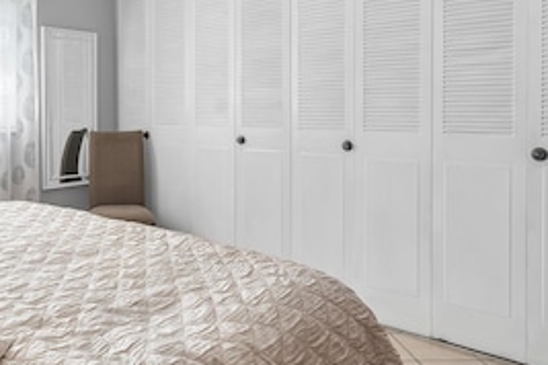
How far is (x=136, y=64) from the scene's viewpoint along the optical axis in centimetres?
434

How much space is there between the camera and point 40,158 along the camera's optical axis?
3911 mm

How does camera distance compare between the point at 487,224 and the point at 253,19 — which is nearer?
the point at 487,224

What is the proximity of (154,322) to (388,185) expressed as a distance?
88.5 inches

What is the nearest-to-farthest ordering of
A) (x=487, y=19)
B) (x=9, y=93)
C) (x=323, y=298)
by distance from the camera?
(x=323, y=298) < (x=487, y=19) < (x=9, y=93)

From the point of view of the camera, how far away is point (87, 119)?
4260 millimetres

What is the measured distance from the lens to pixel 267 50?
12.2 ft

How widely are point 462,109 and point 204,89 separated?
1.68 meters

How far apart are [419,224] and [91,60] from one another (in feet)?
8.47

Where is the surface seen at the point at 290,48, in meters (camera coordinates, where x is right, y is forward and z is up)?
(0.08, 3.63, 0.83)

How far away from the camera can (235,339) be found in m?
1.26

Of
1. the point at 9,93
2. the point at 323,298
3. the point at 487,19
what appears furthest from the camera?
the point at 9,93

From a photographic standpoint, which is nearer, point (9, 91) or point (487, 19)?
point (487, 19)

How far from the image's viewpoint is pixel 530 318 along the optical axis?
3066 millimetres

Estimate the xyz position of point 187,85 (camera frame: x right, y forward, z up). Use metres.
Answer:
(-0.63, 4.10, 0.70)

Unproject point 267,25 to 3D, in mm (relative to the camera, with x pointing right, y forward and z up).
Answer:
(-58, 3696, 996)

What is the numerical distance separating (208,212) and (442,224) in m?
1.57

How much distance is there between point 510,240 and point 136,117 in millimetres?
2636

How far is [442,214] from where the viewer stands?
3232 millimetres

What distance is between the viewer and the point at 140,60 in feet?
14.1

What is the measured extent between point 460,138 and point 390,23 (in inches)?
27.8

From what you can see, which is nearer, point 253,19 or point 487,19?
point 487,19

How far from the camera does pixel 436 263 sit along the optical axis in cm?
328
